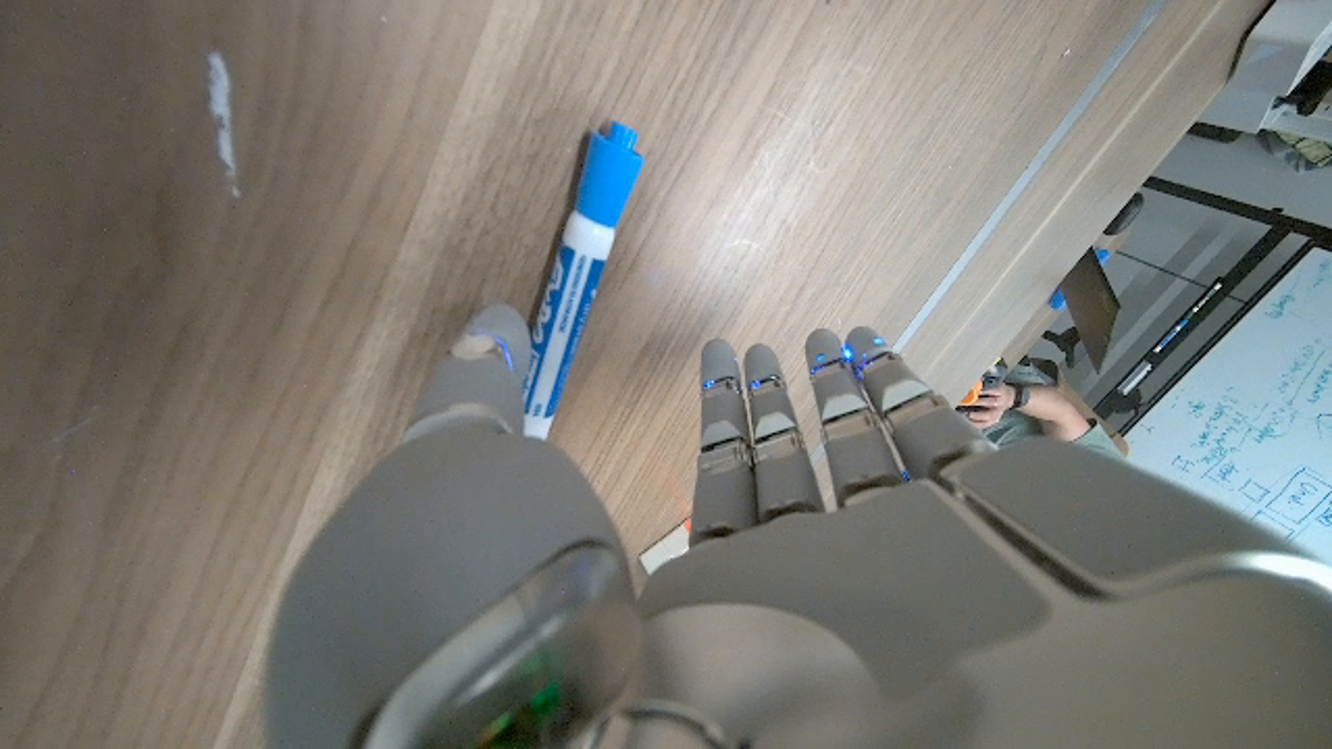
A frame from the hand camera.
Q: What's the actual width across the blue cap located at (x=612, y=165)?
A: roughly 1.5 cm
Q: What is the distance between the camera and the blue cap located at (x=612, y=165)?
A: roughly 13.8 cm
